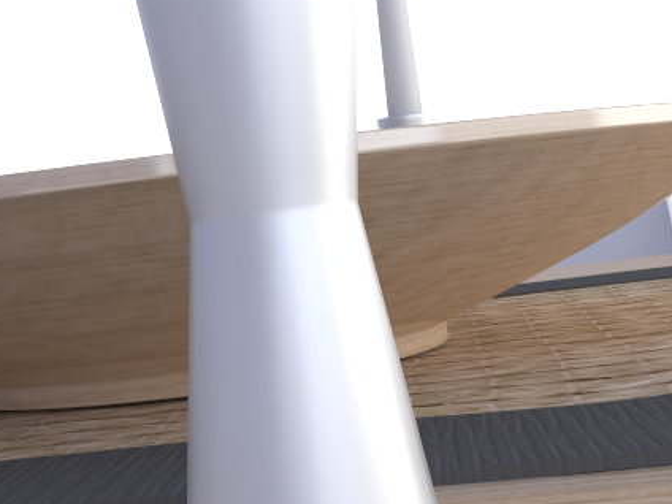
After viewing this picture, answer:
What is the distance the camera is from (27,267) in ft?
1.32

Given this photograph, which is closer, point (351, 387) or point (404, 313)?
point (351, 387)

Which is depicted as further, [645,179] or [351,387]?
[645,179]

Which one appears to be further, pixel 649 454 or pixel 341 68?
pixel 649 454

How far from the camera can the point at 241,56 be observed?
0.71 feet

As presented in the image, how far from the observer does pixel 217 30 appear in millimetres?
215

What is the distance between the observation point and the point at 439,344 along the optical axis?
58 cm

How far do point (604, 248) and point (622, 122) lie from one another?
92 centimetres

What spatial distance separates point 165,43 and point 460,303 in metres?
0.32

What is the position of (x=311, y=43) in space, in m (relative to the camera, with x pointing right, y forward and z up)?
(0.00, 0.22, 0.03)

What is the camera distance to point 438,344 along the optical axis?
1.90 feet

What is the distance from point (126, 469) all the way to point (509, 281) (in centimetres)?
21

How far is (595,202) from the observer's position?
470 mm

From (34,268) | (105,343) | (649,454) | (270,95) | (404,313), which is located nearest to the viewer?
(270,95)

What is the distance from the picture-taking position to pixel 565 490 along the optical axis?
30 centimetres

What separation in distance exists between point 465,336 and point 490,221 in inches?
7.4

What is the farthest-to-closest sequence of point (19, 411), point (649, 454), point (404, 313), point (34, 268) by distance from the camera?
point (19, 411)
point (404, 313)
point (34, 268)
point (649, 454)

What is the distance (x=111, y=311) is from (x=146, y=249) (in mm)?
43

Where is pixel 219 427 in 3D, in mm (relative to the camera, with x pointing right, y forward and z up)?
(-18, 220, -27)

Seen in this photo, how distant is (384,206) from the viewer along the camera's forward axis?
0.41 m

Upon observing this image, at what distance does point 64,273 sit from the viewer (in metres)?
0.41

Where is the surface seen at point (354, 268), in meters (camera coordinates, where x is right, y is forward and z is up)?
(0.00, 0.22, 0.00)

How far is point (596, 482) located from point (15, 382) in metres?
0.27
